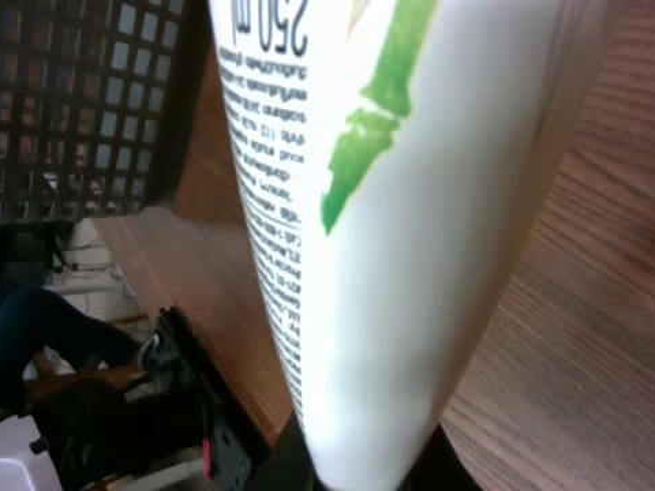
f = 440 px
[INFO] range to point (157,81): 51.6 centimeters
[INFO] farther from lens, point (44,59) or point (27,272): point (27,272)
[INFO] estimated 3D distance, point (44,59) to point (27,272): 346.6 centimeters
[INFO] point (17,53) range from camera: 42.2 centimeters
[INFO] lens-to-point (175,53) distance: 51.5 centimeters
